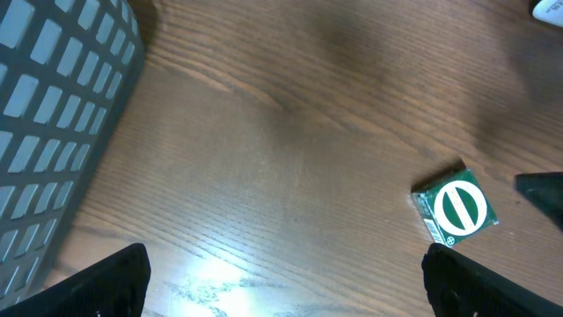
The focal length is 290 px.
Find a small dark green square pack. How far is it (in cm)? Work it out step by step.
Pixel: (456, 211)
Opposite edges: (425, 222), (483, 194)
Apparent size = sqrt((483 - 425)^2 + (222 - 194)^2) = 64 px
Physical size: about 6.5 cm
Distance from the camera = focal length * physical size / apparent size = 290 * 6.5 / 64 = 29.5 cm
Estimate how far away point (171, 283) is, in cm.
30.4
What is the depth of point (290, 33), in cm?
33.1
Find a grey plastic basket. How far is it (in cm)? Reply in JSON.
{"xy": [73, 54], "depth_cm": 19.9}
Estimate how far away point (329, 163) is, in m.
0.320
